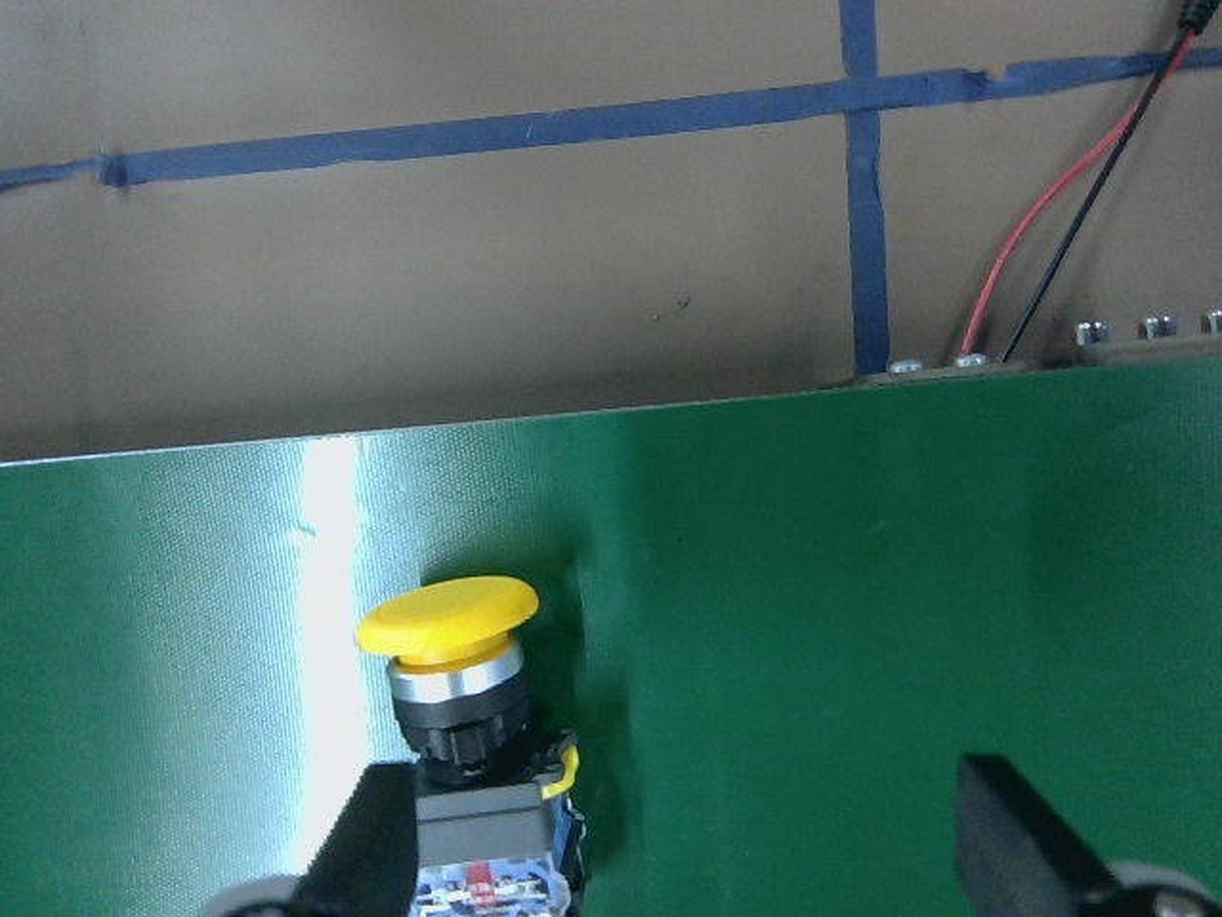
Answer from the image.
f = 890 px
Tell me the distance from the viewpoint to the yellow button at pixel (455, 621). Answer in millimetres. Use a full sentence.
The camera sees the yellow button at pixel (455, 621) at a depth of 192 mm.

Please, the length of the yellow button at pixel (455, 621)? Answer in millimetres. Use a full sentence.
Tip to tip, the yellow button at pixel (455, 621) measures about 40 mm.

